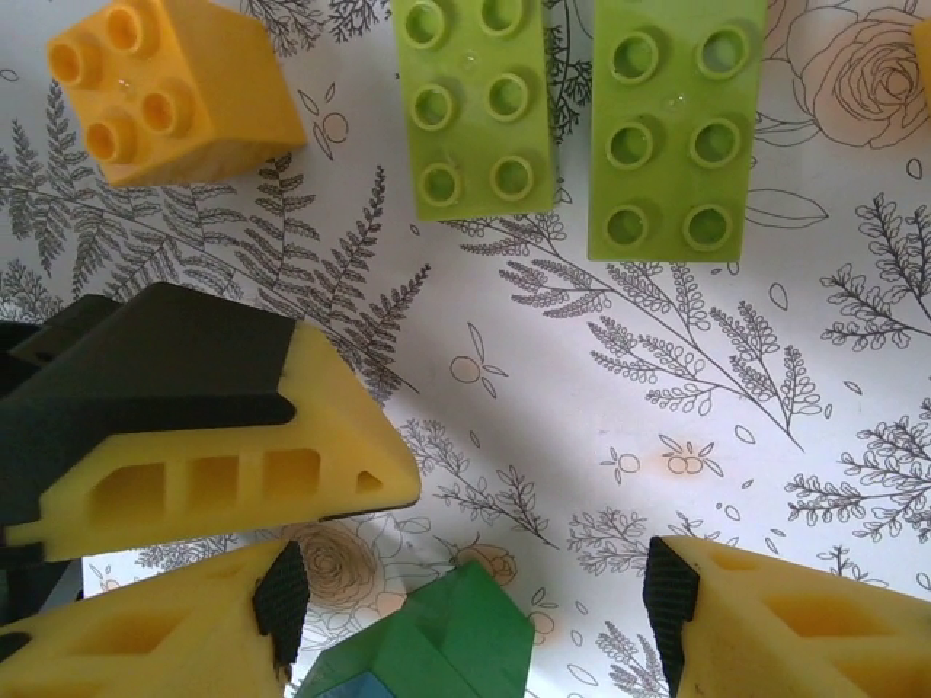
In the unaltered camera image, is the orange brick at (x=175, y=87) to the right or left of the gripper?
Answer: Left.
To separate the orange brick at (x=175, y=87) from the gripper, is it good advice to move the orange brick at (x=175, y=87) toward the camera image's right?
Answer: No.
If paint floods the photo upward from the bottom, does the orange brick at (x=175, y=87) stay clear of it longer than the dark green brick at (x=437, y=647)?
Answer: Yes.
